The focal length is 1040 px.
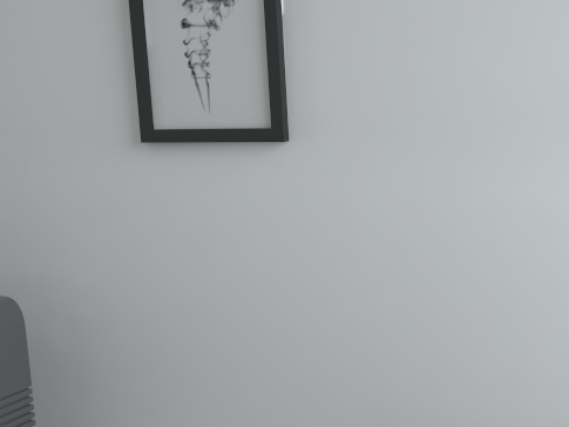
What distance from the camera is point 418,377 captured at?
1359 mm

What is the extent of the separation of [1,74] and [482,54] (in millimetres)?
765

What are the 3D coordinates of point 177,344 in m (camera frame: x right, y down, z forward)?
(-0.16, 0.19, 1.54)

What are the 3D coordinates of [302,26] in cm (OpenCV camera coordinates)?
(2, -24, 137)

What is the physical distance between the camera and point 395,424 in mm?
1384

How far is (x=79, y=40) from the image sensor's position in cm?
155

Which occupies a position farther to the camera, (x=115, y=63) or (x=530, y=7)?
(x=115, y=63)

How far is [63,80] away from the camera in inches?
62.0

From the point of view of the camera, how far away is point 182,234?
1.51 meters

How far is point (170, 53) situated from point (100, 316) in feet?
1.39

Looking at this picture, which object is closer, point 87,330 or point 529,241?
point 529,241

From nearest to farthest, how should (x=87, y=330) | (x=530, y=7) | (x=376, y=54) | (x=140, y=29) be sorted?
1. (x=530, y=7)
2. (x=376, y=54)
3. (x=140, y=29)
4. (x=87, y=330)

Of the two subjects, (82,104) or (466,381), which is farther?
(82,104)

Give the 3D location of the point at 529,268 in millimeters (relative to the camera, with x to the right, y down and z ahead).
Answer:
(302, 67, 1263)

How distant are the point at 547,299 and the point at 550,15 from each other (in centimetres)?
34

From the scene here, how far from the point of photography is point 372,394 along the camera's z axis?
4.58 feet

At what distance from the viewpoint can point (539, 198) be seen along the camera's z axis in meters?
1.25

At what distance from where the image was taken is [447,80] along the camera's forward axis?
128 cm

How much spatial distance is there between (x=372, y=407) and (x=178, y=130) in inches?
18.4

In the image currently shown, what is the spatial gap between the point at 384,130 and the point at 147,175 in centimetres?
38

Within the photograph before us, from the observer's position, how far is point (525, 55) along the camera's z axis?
1.23m

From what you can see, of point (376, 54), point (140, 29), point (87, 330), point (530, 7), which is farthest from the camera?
point (87, 330)

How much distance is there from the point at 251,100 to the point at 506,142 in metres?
0.35
